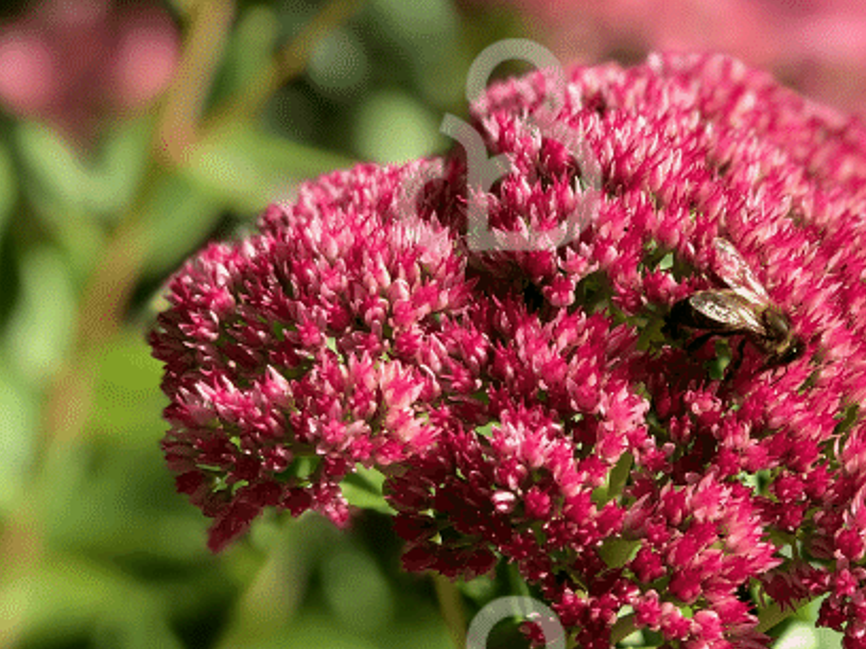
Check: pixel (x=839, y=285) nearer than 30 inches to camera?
yes
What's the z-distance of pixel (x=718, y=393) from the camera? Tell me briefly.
Estimated at 12.5 inches.
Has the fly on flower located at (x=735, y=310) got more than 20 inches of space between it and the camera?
no
